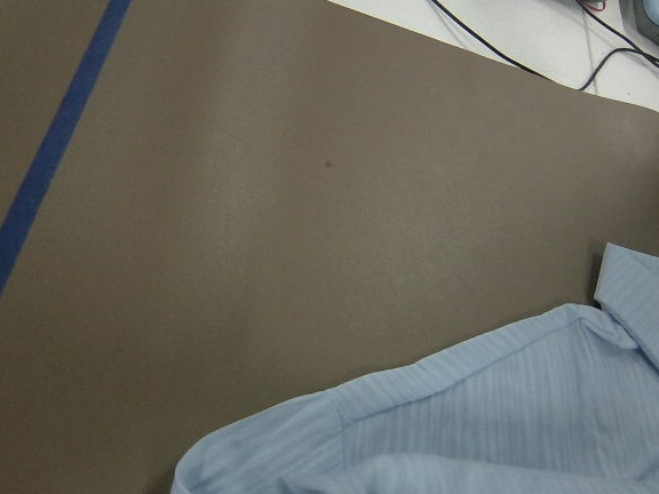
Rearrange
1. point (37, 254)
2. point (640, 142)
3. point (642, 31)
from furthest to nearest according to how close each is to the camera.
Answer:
point (642, 31), point (640, 142), point (37, 254)

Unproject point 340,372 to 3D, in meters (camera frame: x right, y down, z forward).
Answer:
(0.005, 0.052, 0.221)

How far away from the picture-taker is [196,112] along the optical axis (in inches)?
10.04

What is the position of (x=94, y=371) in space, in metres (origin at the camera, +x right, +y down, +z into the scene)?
(-0.086, 0.045, 0.193)

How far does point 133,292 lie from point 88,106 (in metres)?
0.091

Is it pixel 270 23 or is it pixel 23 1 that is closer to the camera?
pixel 23 1

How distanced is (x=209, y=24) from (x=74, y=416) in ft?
0.668

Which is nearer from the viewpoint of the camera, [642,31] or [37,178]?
[37,178]

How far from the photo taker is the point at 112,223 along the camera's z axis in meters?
0.219

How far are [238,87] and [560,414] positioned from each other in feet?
0.722

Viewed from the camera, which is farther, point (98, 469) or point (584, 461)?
point (584, 461)

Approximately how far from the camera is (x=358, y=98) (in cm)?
29.2

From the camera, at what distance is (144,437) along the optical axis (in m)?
0.189

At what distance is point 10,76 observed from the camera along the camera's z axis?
0.766 feet

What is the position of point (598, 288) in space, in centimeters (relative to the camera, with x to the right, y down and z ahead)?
(14.1, 2.2, 28.0)

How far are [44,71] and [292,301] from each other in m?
0.153

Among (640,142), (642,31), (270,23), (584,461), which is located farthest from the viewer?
(642,31)

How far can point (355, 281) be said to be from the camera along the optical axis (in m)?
0.242

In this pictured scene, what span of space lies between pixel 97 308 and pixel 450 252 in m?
0.163

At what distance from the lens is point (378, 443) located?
21.2 cm

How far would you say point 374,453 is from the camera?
210 mm

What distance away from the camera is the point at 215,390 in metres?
0.203

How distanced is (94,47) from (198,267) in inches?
4.82
